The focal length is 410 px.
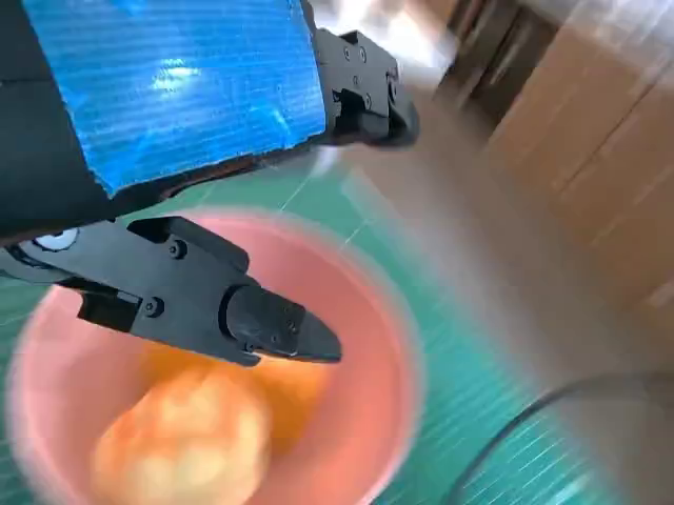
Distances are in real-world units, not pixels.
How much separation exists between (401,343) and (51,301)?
185mm

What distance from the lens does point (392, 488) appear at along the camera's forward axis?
0.279 m

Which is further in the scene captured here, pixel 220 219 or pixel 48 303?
pixel 220 219

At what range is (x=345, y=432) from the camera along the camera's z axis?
0.233m

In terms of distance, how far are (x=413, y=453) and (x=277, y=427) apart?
0.120 metres

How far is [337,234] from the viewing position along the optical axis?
0.461 m

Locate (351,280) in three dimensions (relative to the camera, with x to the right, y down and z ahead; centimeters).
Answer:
(1.0, 1.6, 26.9)

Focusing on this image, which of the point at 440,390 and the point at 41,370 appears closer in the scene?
the point at 41,370

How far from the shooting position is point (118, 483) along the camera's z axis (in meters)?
0.160

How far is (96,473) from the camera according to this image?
0.165 meters

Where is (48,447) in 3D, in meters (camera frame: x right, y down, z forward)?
(-0.111, 0.075, 0.159)

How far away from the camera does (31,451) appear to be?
153 mm

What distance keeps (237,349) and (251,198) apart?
365 millimetres

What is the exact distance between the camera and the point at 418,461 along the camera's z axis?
301mm

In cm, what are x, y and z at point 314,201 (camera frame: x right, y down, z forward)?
(-2.5, -6.3, 48.6)

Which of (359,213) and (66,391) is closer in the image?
(66,391)

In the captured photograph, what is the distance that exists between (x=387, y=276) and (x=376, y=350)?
189 millimetres

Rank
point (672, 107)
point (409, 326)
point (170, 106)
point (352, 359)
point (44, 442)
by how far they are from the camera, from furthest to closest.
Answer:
point (672, 107) → point (409, 326) → point (352, 359) → point (44, 442) → point (170, 106)

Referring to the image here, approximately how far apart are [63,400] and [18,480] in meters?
0.088

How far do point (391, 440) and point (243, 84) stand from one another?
19.7 centimetres

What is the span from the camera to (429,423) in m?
0.327

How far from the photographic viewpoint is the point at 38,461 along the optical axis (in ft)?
0.496

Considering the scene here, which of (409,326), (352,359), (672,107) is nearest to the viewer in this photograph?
(352,359)
